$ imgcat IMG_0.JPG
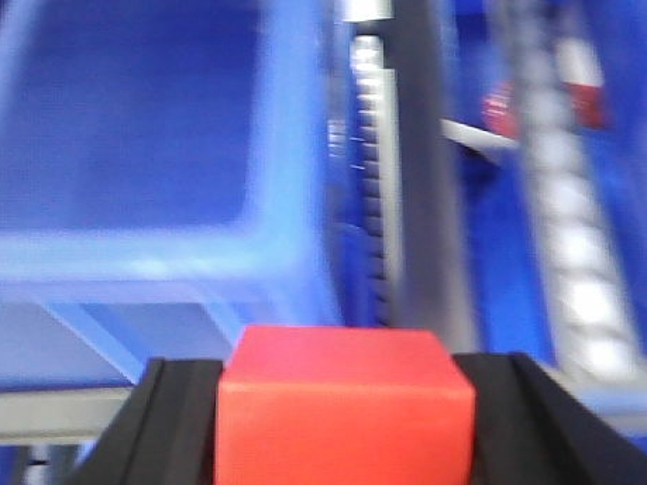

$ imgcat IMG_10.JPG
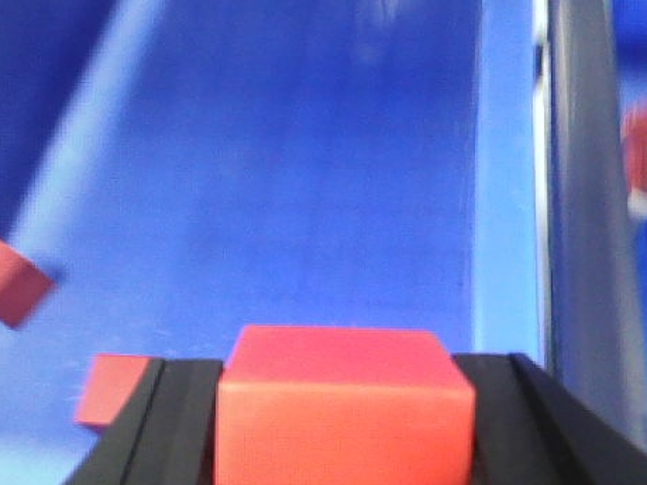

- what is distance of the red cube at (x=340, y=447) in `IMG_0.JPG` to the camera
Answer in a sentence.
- I'd estimate 9.2 centimeters.
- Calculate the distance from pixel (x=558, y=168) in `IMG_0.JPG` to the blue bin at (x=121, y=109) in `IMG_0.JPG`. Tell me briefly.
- Straight line: 31.0 centimeters.
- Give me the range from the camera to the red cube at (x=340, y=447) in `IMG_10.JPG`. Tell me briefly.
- Maybe 9.2 centimeters.
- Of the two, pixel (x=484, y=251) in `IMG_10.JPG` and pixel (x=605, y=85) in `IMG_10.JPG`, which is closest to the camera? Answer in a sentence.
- Pixel (x=484, y=251) in `IMG_10.JPG` is closer.
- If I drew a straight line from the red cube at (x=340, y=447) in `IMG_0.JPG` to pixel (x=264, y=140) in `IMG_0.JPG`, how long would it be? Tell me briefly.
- Just about 18.3 centimeters.
